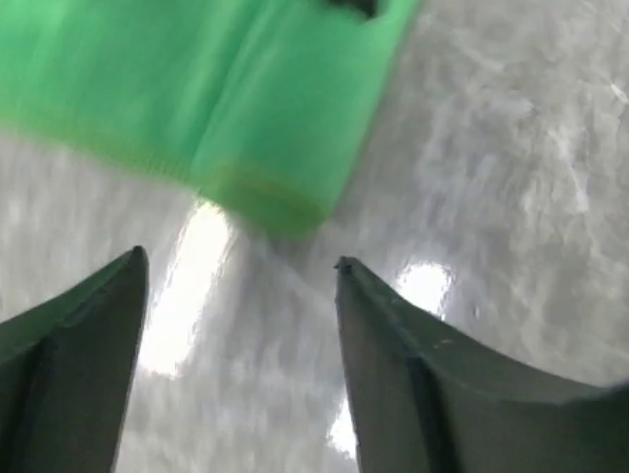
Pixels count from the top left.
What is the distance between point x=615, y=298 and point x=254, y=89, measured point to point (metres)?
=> around 0.189 m
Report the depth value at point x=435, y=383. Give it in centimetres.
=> around 7.3 cm
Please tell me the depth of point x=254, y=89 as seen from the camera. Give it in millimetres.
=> around 216 mm
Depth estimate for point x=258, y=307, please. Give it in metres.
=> around 0.263 m
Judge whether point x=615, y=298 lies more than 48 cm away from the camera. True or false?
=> false
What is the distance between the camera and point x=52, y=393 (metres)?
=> around 0.083 m
